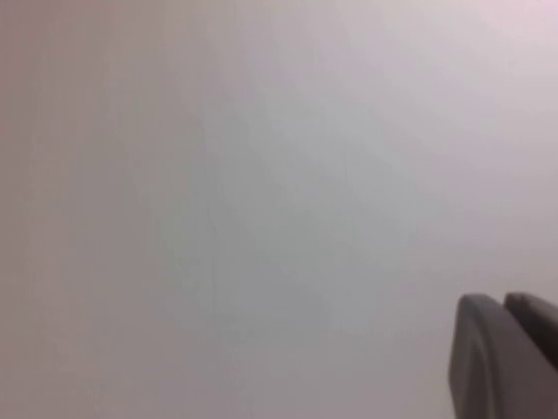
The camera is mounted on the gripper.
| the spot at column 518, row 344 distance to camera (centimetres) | 8 |
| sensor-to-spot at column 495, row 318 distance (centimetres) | 10 |
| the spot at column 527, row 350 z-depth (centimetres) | 8 |
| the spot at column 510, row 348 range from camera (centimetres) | 8 |
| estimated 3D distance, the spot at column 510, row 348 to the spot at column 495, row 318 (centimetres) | 2 |
